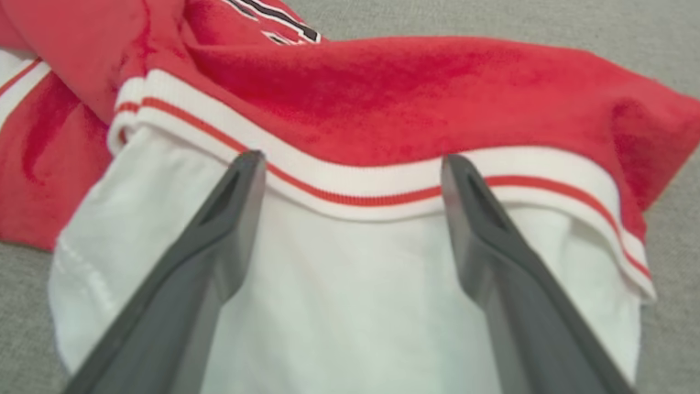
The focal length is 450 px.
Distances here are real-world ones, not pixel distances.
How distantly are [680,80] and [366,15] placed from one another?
0.154m

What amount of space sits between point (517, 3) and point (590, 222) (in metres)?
0.189

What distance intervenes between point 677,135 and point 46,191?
0.184m

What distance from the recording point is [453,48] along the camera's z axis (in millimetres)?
134

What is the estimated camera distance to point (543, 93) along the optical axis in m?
0.129

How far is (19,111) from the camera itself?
0.483 ft

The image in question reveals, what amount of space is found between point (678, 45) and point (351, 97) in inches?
7.26

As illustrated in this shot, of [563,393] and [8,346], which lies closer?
[563,393]

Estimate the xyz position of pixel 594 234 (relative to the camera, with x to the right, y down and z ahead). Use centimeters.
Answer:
(5.7, 0.9, 10.6)

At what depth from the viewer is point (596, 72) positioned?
0.416ft

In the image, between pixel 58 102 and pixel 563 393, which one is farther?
pixel 58 102

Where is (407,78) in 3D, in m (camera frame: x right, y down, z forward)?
(0.018, -0.037, 0.137)

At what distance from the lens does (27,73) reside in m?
0.159

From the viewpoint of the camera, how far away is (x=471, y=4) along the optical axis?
0.245m

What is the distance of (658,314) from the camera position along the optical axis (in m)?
0.122

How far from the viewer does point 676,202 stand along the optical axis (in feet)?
0.478
